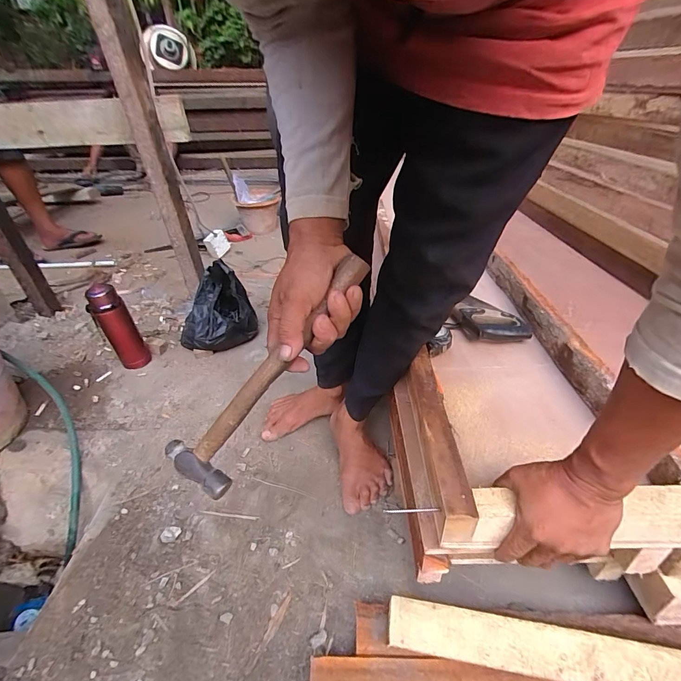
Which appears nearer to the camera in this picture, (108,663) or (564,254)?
(108,663)

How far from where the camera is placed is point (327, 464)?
74.4 centimetres

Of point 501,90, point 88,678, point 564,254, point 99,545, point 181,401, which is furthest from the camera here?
point 564,254

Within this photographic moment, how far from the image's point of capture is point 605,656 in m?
0.42

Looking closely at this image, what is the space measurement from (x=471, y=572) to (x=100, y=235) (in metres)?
2.10

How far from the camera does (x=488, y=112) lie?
415mm

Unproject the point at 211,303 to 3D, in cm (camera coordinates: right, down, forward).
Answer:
(-37.9, -10.3, 107.6)

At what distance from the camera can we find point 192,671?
47.4 cm

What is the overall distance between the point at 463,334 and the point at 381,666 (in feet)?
1.91

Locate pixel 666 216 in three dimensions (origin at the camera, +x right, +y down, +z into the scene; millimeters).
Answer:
(745, -280, 876)

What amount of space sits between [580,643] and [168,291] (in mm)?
1456

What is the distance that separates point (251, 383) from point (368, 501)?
1.321 feet

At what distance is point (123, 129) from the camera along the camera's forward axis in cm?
97.6

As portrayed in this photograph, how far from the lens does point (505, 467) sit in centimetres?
51.1

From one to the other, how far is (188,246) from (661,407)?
1.14 meters

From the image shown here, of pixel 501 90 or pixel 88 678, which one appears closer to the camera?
pixel 501 90

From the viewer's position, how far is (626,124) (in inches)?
38.10

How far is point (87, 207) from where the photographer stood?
2237 mm

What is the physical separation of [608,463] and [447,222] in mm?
311

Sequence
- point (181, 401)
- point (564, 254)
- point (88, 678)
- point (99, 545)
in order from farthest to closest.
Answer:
point (564, 254)
point (181, 401)
point (99, 545)
point (88, 678)

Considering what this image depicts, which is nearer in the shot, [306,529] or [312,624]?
[312,624]

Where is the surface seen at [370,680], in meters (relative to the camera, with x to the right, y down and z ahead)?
(0.038, 0.427, 0.437)

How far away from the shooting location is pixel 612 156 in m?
1.01
